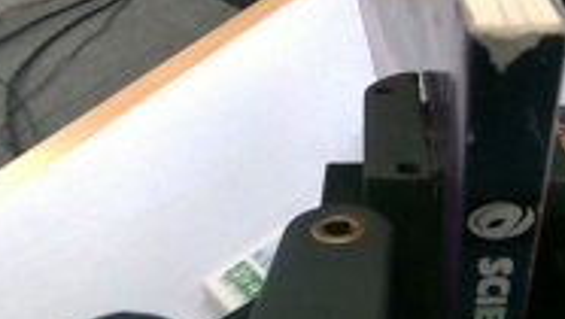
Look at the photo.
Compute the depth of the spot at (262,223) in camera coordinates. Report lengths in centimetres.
44.7 cm
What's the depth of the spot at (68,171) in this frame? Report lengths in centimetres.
49.3 cm
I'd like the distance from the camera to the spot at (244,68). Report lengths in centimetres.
56.3 cm
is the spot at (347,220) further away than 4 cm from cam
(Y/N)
Y
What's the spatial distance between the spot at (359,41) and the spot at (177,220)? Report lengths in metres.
0.237 m
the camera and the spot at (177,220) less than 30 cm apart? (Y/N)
N
